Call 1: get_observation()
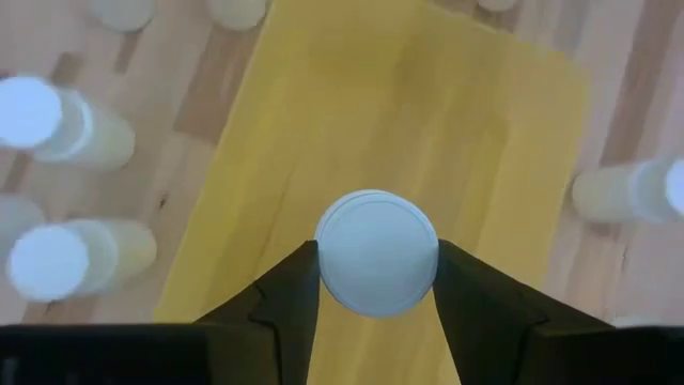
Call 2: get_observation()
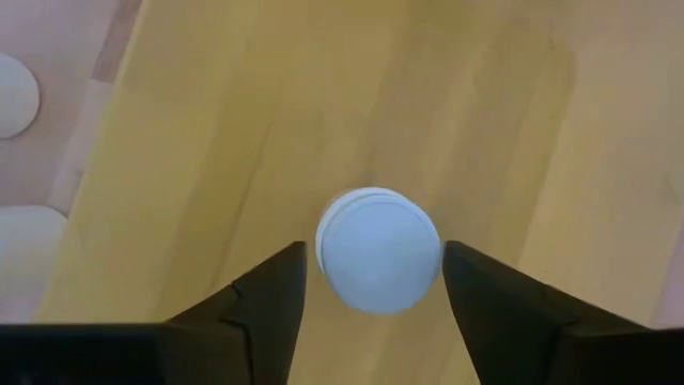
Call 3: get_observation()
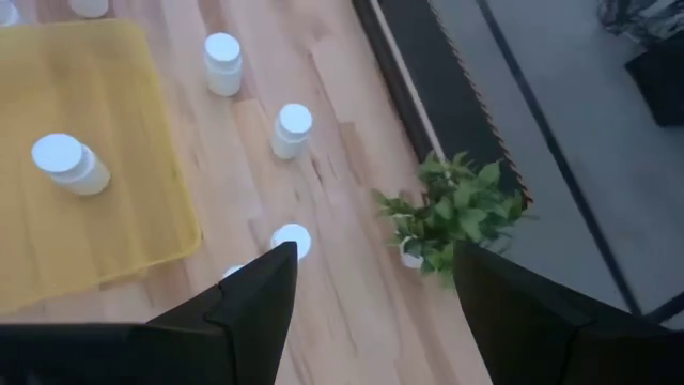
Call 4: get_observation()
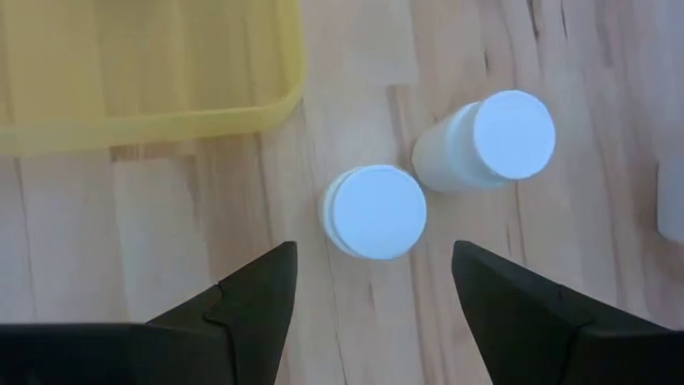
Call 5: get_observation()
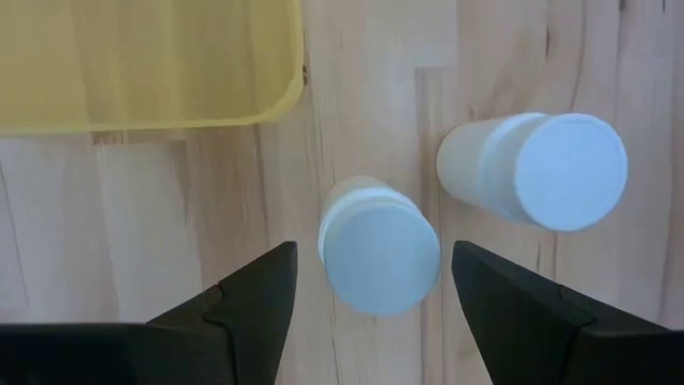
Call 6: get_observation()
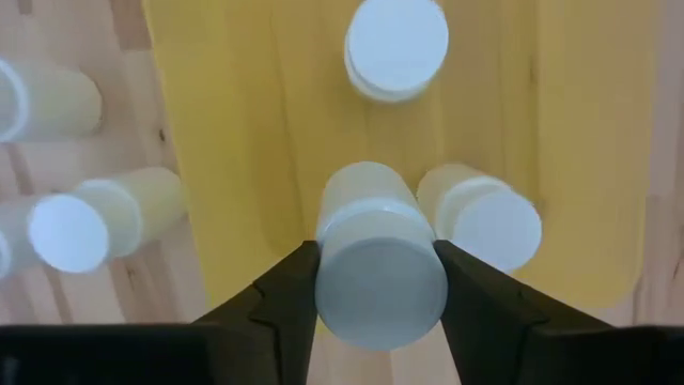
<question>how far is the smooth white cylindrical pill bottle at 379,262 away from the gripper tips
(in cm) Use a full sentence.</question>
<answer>Measured at the fingertips, my distance to the smooth white cylindrical pill bottle at 379,262 is 2.1 cm.</answer>
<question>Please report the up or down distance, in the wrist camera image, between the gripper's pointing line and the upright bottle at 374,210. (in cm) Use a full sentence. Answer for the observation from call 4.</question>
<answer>In the gripper's frame, the upright bottle at 374,210's up/down displacement from the approach line is 0.6 cm up.</answer>
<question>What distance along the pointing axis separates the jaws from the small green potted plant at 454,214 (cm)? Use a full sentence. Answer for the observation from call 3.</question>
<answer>Along the tool axis, the small green potted plant at 454,214 sits beyond the tool tip by 20.5 cm.</answer>
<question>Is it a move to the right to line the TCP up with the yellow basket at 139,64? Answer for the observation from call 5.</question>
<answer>No</answer>
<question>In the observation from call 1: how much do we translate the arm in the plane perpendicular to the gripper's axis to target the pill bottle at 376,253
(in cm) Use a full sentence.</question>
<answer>Getting the TCP in line with the pill bottle at 376,253 takes 0.1 cm to the left and 0.4 cm up.</answer>
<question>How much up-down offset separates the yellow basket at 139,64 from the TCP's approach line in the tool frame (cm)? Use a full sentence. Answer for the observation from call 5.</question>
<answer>The up/down move of the end effector in its own frame that lines it up with the yellow basket at 139,64 is 5.6 cm up.</answer>
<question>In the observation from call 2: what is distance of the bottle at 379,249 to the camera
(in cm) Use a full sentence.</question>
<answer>The distance between the lens and the bottle at 379,249 is 10.1 cm.</answer>
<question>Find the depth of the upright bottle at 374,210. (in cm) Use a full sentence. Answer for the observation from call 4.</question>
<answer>From the look of it, the upright bottle at 374,210 is 12.8 cm from the camera.</answer>
